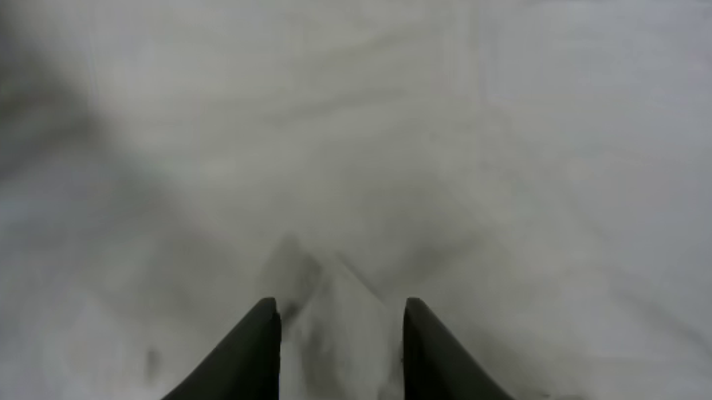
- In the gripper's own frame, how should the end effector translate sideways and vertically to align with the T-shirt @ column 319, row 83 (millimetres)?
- 8 millimetres left, 30 millimetres up.
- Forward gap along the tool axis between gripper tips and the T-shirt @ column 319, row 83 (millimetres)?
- Approximately 81 millimetres.
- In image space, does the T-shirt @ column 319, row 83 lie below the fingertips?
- No.
